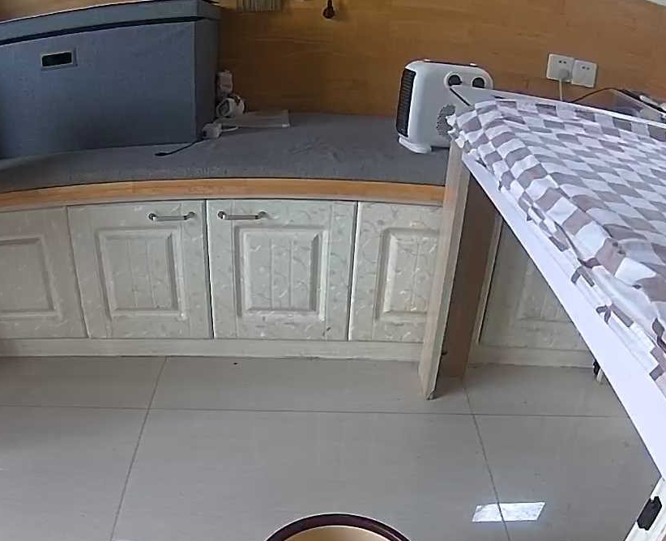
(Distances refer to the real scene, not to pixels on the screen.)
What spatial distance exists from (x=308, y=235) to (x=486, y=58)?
0.884 metres

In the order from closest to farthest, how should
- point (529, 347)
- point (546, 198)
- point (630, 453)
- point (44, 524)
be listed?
point (546, 198) < point (44, 524) < point (630, 453) < point (529, 347)

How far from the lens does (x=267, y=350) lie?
5.202 feet

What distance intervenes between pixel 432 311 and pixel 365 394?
26.8 cm

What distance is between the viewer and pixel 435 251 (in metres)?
1.459

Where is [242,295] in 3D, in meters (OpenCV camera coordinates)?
(-0.225, 0.059, 1.508)

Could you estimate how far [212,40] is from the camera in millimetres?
1617

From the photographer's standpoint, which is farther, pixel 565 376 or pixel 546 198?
pixel 565 376

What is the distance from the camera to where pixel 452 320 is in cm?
144.5

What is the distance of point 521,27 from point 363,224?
920 millimetres

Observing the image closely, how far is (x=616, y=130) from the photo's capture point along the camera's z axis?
3.299 ft

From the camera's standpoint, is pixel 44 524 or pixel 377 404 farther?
pixel 377 404

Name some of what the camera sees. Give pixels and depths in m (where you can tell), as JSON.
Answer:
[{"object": "low cabinet", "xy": [185, 272], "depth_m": 1.474}, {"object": "large grey box", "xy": [79, 78], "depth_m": 1.424}, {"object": "white heater", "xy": [440, 106]}, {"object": "tiled floor", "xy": [39, 515], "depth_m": 1.071}]

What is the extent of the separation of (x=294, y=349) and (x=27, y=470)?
74.8 cm

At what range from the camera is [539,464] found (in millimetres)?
1267

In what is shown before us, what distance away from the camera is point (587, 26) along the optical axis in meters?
1.748

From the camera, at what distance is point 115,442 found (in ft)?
4.212

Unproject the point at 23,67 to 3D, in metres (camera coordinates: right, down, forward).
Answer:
(-0.798, -0.578, 1.395)
